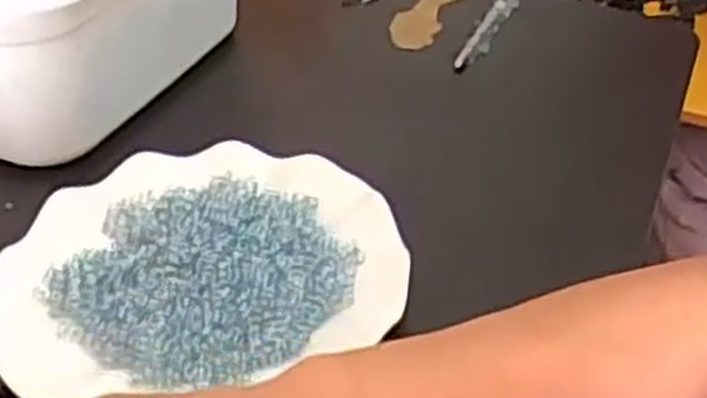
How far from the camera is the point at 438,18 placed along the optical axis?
0.697m

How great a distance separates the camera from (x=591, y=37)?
66.3cm

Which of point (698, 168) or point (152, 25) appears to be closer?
point (152, 25)

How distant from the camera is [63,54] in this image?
51.7 centimetres

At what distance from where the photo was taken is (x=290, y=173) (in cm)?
51.4

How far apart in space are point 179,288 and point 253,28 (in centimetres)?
26.8

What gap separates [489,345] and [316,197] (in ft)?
0.546

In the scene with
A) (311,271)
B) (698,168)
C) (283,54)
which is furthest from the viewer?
(698,168)

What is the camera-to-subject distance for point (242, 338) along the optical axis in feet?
1.423

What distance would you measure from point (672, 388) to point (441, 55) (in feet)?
1.105

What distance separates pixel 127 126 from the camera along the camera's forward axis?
582 mm

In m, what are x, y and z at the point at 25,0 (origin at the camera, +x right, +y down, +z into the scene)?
(-0.160, -0.098, 0.473)

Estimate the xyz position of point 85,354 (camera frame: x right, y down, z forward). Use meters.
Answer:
(-0.115, 0.066, 0.433)

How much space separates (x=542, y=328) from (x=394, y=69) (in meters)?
0.319

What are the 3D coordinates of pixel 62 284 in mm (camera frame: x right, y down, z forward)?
(-132, 37, 452)

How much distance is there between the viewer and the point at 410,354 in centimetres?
35.5

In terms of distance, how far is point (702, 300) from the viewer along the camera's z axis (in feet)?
1.273

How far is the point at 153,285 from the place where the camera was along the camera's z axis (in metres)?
0.453

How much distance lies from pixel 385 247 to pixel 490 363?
123mm

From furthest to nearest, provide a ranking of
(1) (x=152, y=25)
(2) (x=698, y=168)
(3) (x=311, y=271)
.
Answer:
1. (2) (x=698, y=168)
2. (1) (x=152, y=25)
3. (3) (x=311, y=271)

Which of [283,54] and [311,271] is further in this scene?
[283,54]

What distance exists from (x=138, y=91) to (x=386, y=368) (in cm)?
29.5

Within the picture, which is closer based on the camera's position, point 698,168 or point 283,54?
point 283,54
